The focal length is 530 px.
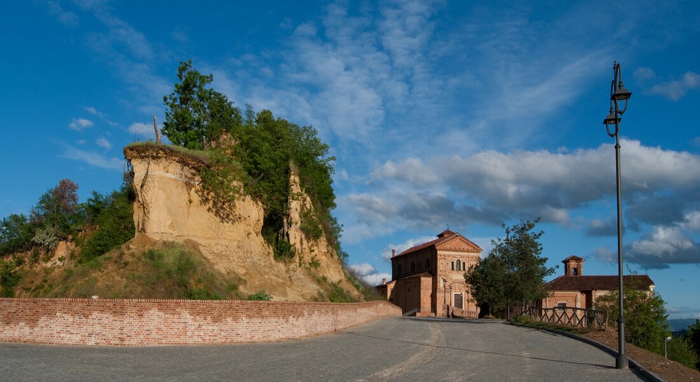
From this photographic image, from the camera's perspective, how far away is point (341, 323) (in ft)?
86.8

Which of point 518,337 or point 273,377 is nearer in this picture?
point 273,377

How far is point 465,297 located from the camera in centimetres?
6994

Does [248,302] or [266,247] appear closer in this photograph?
[248,302]

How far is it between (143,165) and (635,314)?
3373 centimetres

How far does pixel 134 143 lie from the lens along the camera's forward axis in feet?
94.5

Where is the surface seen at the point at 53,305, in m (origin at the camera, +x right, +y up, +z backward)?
(-9.41, -3.62, -16.73)

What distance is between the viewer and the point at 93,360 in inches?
535

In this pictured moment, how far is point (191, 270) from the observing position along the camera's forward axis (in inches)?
1064

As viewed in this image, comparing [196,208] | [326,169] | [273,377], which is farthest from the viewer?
[326,169]

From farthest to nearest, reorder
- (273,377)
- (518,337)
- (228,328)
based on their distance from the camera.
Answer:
(518,337)
(228,328)
(273,377)

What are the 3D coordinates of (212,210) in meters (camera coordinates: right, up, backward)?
(-8.34, -1.18, -31.98)

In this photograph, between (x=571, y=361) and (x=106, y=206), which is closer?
(x=571, y=361)

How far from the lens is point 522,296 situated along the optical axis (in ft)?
111

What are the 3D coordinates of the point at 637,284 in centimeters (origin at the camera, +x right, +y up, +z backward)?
(2608, -846, -4794)

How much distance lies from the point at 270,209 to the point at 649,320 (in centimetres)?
2781

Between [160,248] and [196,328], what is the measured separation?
11046 mm

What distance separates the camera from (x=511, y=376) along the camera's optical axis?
1224cm

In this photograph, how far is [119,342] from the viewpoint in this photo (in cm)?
1669

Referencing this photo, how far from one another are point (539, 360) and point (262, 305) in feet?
32.5

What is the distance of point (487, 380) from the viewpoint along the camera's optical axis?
11.7 m

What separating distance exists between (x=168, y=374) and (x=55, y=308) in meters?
7.22

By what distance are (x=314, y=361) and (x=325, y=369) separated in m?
1.45
